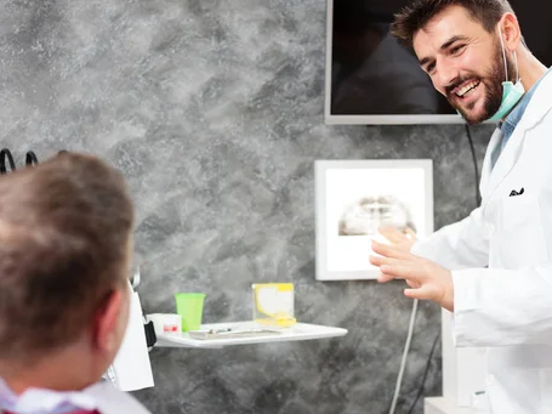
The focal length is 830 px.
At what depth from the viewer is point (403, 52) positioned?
2.72 metres

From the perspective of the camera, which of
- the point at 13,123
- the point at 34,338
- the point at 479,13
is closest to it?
the point at 34,338

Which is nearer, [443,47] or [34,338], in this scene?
[34,338]

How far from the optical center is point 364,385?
9.26 ft

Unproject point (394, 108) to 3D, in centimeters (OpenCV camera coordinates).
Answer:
(40, -33, 274)

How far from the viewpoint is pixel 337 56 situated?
268 cm

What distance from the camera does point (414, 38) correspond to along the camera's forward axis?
2082mm

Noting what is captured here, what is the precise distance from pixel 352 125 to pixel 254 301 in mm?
680

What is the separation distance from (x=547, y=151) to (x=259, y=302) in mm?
1177

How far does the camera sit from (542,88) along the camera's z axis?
6.02 feet

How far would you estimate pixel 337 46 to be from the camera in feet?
8.80

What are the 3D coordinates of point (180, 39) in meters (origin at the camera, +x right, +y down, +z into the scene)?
(-0.31, -0.54, 2.68)

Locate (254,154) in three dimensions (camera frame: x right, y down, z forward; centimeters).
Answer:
(-7, -17, 273)

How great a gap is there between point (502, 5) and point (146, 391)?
5.30 ft

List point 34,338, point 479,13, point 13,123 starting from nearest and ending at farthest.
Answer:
1. point 34,338
2. point 479,13
3. point 13,123

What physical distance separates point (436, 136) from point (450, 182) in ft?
0.56

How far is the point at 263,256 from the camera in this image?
274cm

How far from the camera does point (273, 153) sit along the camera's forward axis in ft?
9.00

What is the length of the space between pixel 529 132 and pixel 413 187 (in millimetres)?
1039

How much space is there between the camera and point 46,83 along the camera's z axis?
2604 mm

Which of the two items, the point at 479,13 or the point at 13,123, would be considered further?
the point at 13,123

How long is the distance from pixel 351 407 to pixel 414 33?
135 cm
